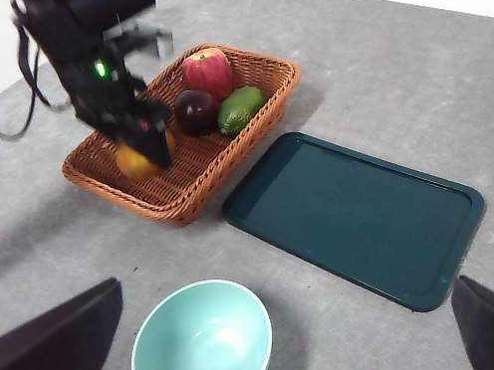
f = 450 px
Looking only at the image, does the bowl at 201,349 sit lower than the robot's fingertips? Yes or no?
Yes.
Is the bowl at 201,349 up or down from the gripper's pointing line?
You'd move down.
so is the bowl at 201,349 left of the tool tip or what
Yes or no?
Yes.
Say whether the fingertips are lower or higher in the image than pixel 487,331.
The fingertips are higher in the image.
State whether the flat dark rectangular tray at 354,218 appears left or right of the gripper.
Right, no doubt.
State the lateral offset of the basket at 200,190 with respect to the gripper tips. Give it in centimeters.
My estimate is 9 cm left.
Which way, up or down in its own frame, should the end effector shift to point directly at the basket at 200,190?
Go down.
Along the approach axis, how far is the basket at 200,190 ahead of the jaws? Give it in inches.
14 in ahead.
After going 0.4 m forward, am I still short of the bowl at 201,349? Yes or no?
No.
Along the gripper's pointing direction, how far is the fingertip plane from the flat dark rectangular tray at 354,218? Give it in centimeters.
The flat dark rectangular tray at 354,218: 35 cm.
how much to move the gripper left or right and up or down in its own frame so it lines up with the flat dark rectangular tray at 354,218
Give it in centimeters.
It's 8 cm right and 15 cm down.
